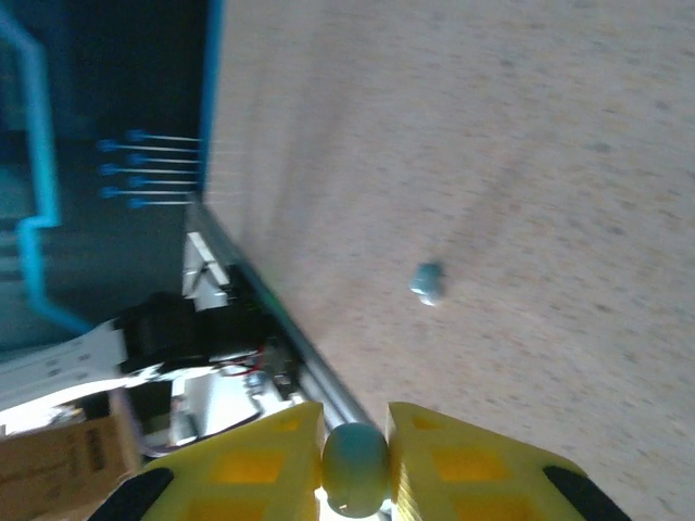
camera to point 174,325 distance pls 43.5 centimetres.
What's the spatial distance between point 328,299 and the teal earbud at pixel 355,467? 31.4 centimetres.
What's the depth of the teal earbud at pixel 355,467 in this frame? 8.3 centimetres.
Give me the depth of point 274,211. 47.3 centimetres.
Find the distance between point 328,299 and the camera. 39.7 centimetres.
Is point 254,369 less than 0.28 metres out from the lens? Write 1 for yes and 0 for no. 0
